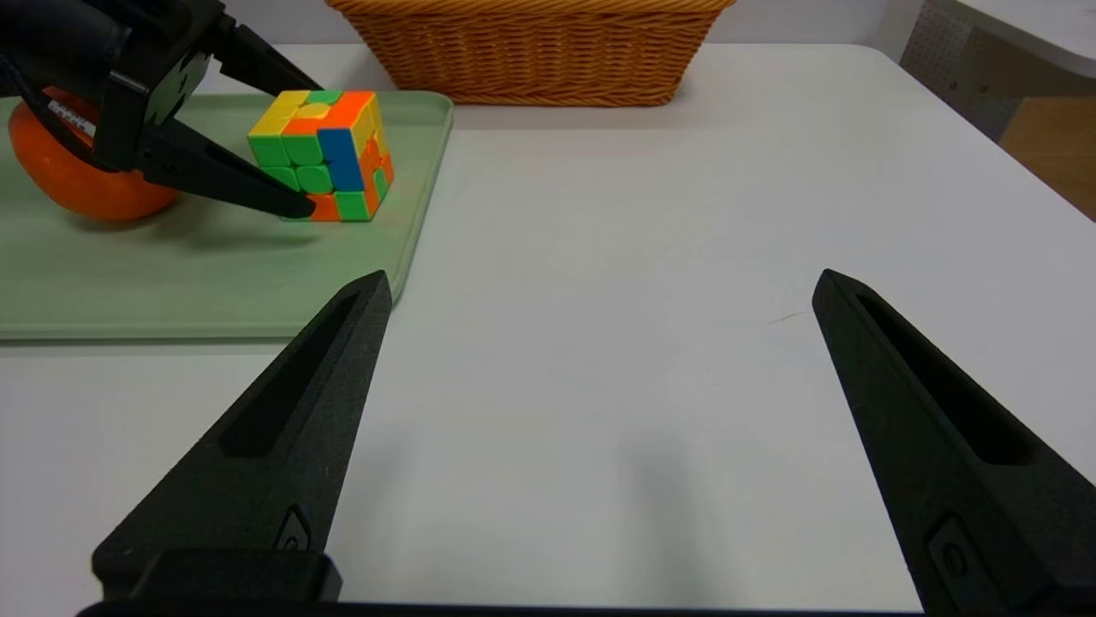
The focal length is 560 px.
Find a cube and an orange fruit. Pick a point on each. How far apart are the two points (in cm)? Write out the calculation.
Cube: pixel (318, 142), depth ≈ 29.0 cm
Orange fruit: pixel (104, 195), depth ≈ 29.8 cm
Difference across the image ≈ 12.3 cm
Depth difference = 29.8 − 29.0 = 0.8 cm
Total distance = √(difference across the image² + depth difference²) = √(12.3² + 0.8²) = 12.3 cm
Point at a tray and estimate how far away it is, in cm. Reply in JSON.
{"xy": [211, 271], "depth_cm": 29.4}
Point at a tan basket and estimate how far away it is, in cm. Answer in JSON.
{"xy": [497, 52], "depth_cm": 41.0}
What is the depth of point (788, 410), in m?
0.229
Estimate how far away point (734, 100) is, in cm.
46.0
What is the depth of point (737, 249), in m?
0.310
